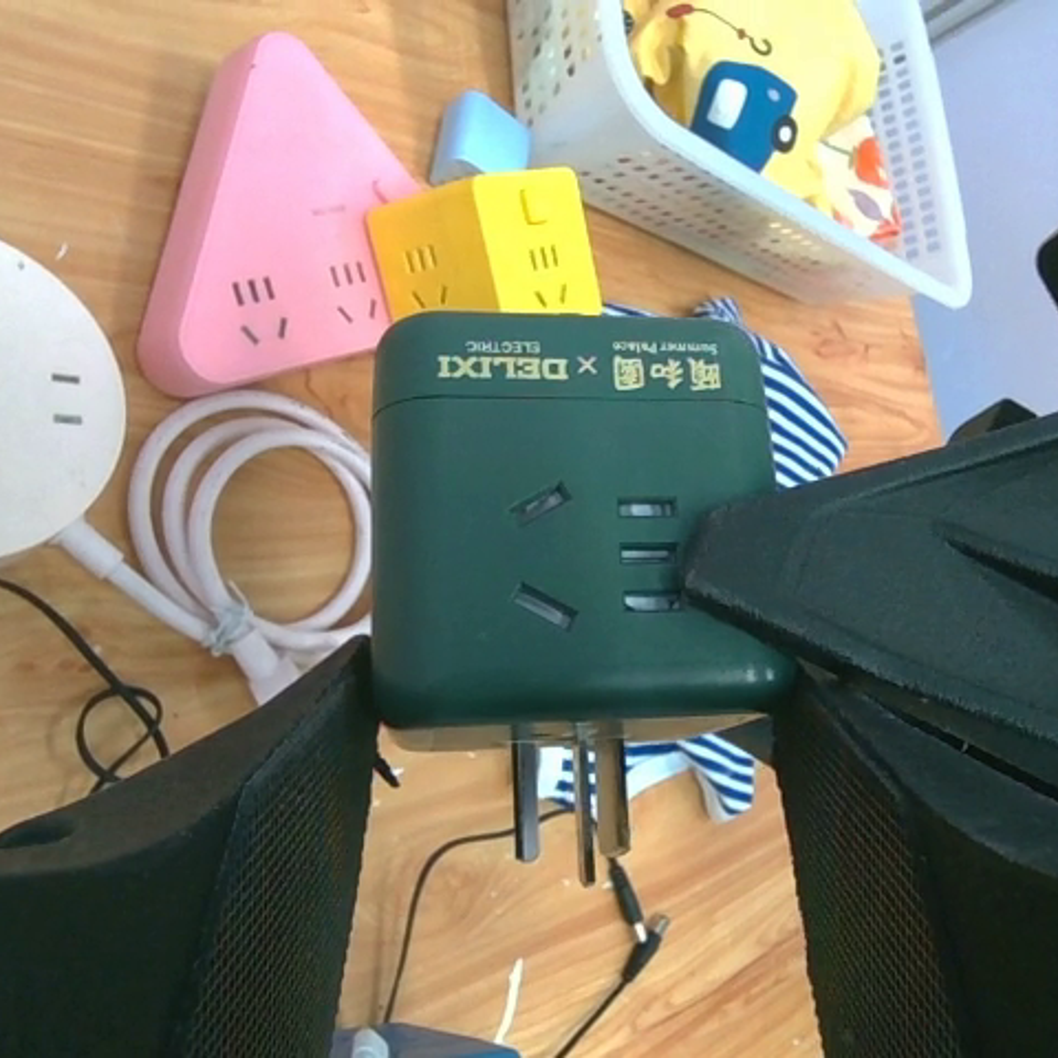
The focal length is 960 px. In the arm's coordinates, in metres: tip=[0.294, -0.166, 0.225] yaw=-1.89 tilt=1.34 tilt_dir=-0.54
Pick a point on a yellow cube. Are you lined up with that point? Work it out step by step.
Yellow cube: pixel (483, 241)
Spot straight below the gripper: (583, 657)
Gap right in the picture ≈ 0.056 m, after correcting for the viewing angle (in raw pixels, the point is left of the landing spot)
Gap up in the picture ≈ 0.181 m
Picture right, in the arm's axes = (cos(yaw), sin(yaw)) = (cos(-1.89), sin(-1.89)) = (-0.314, -0.949)
Picture up, in the arm's axes = (-sin(yaw), cos(yaw)) = (0.949, -0.314)
Move = gap right × picture right + gap up × picture up = 0.056 × (-0.314, -0.949) + 0.181 × (0.949, -0.314) = (0.154, -0.110) m
Target = tip + move = (0.294, -0.166) + (0.154, -0.110) = (0.448, -0.276) m
Length of the move = √(0.154² + (-0.110)²) = 0.189 m
Lined up (within 0.02 m)? 0.189 ≥ 0.02, so no
